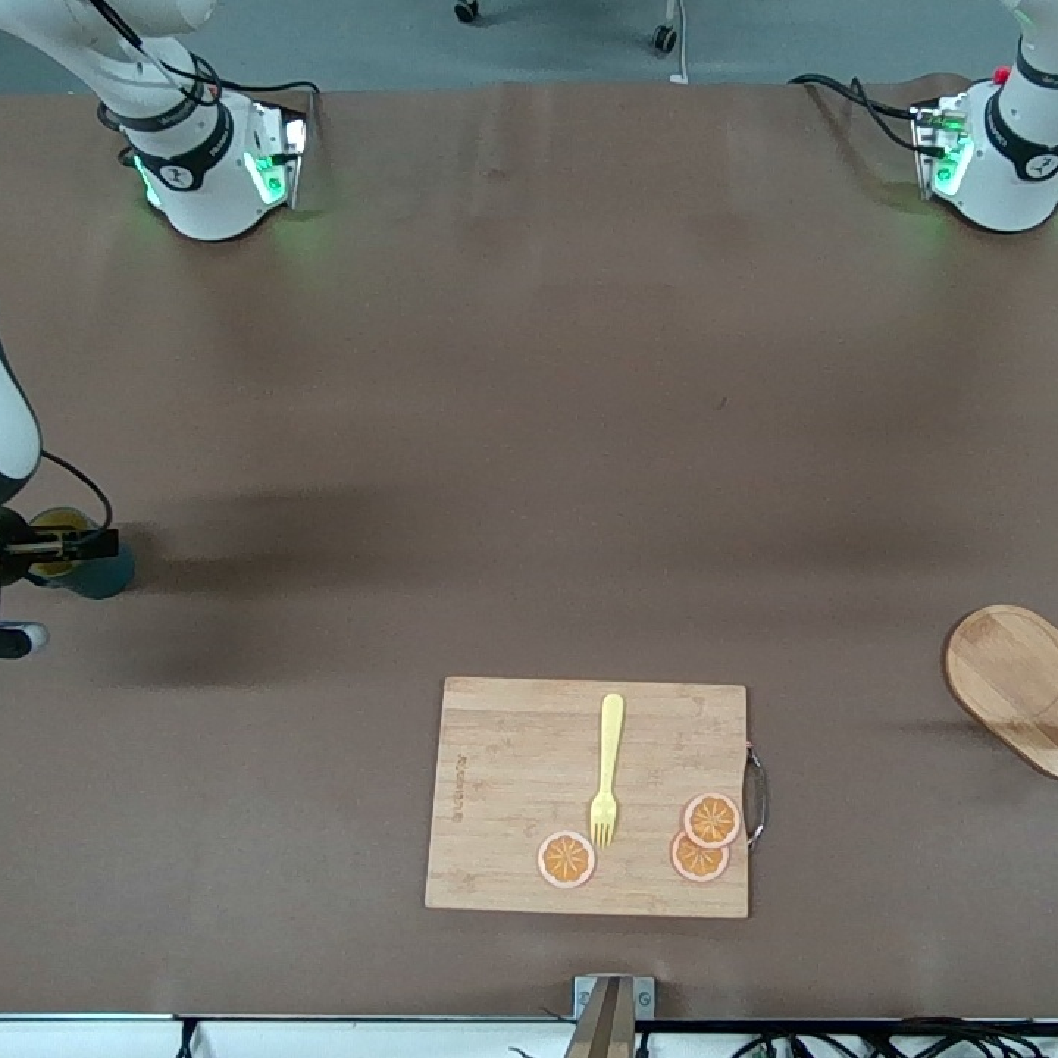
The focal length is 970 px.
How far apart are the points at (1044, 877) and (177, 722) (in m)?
0.938
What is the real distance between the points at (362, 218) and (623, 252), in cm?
35.8
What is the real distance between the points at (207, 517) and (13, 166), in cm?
62.5
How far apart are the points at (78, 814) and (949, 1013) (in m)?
0.921
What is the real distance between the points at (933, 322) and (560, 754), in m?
0.714
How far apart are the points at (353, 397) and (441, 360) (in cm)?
11.9
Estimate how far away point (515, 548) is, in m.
1.135
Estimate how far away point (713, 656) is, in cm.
108.3
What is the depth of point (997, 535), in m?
1.124
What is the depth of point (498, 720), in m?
1.049
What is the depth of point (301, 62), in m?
2.452
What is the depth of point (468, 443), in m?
1.185
